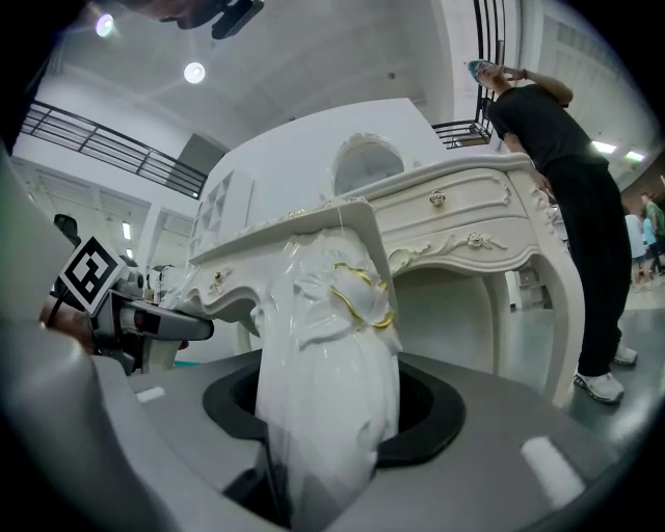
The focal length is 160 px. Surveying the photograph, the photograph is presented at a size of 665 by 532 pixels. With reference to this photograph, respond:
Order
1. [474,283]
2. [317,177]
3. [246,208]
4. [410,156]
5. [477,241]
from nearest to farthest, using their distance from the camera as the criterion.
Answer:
[477,241] < [474,283] < [410,156] < [317,177] < [246,208]

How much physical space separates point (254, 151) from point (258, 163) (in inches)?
17.51

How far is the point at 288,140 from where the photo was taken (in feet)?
4.566

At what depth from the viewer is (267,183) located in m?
1.310

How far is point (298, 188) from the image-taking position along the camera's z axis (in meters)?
1.110

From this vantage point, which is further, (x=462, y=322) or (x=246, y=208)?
(x=246, y=208)

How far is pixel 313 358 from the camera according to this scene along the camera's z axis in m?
0.062

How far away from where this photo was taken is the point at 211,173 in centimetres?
257.6

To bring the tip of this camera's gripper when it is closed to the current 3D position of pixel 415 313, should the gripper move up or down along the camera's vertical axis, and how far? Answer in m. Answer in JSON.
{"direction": "down", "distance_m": 0.122}

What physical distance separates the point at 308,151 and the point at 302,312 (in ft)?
5.179

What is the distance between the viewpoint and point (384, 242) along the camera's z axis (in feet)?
1.038

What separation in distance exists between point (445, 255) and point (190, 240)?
2.353m

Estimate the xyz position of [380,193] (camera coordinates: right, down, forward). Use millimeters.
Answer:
(109, -172, 329)

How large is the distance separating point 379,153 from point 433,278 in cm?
85.4

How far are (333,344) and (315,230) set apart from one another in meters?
0.076

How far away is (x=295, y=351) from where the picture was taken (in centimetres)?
6.5

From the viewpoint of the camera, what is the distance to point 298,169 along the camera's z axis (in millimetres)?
1180

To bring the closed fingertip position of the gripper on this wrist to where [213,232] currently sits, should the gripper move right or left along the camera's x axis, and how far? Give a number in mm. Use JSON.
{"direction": "left", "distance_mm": 1036}

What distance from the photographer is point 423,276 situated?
56.5 centimetres

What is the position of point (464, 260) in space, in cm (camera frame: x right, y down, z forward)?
(22.8, -1.5, 22.3)

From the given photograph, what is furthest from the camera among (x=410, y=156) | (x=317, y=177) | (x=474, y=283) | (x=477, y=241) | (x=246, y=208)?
(x=246, y=208)

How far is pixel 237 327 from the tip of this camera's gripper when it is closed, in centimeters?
51.6

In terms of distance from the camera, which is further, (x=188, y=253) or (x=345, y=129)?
(x=188, y=253)

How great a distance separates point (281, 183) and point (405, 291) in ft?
4.232

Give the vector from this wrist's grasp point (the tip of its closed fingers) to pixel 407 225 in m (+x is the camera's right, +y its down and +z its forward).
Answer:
(0.159, -0.141, 0.188)

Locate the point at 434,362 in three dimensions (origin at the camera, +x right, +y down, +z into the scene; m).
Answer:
(0.055, 0.050, 0.068)

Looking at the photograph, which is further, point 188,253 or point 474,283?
point 188,253
